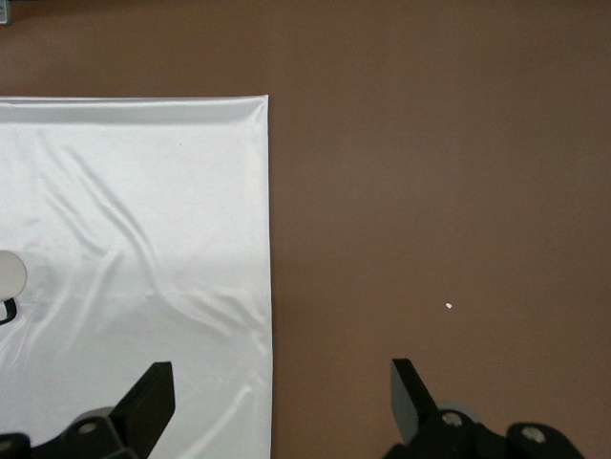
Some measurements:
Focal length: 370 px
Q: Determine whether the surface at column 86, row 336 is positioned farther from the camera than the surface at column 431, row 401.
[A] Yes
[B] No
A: A
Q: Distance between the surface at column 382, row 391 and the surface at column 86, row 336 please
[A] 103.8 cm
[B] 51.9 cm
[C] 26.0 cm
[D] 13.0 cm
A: B
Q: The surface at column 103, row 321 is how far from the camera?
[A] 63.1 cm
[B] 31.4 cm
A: A
